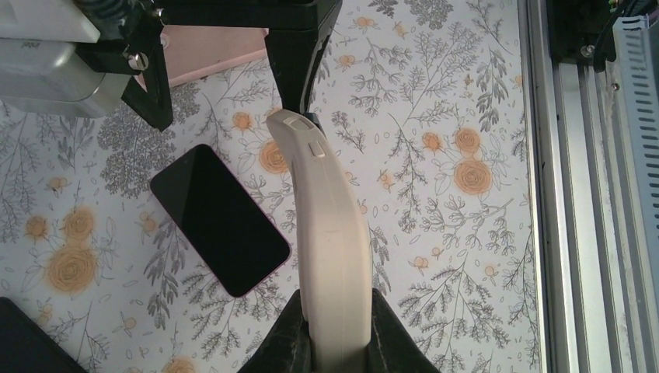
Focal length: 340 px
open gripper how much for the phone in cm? 7.0 centimetres, roughly.
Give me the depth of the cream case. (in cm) 7.0 centimetres from the camera.
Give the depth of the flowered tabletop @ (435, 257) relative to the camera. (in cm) It's about 32.7 centimetres away.
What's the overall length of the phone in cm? It measures roughly 14.6 centimetres.
